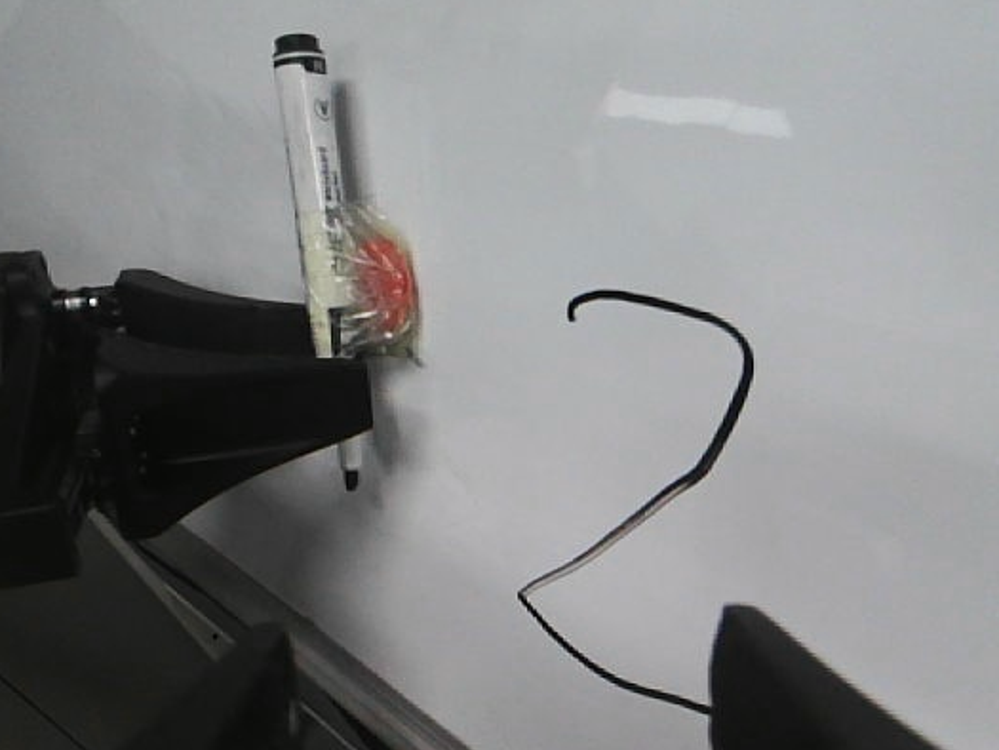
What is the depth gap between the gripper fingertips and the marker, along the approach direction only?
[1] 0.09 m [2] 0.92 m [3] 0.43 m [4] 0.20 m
[4]
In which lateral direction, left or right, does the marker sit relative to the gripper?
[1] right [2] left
[2]
